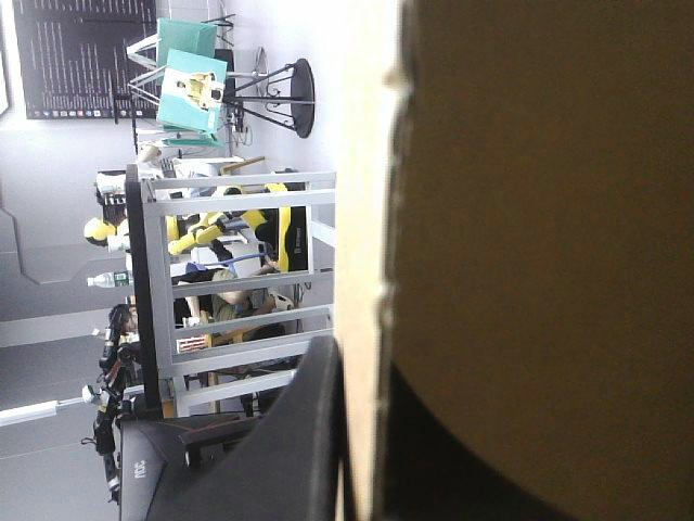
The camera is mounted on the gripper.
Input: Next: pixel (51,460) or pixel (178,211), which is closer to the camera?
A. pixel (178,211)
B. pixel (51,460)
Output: A
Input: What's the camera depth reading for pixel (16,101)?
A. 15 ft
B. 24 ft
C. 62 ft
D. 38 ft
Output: A
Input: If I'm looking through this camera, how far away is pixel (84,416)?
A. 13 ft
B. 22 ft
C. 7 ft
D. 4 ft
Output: A
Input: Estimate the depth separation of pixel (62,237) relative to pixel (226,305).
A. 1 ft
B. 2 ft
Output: B
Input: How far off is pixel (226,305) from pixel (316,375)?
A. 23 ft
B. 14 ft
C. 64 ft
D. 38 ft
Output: B
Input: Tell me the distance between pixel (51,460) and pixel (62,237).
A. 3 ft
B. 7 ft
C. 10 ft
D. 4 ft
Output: B
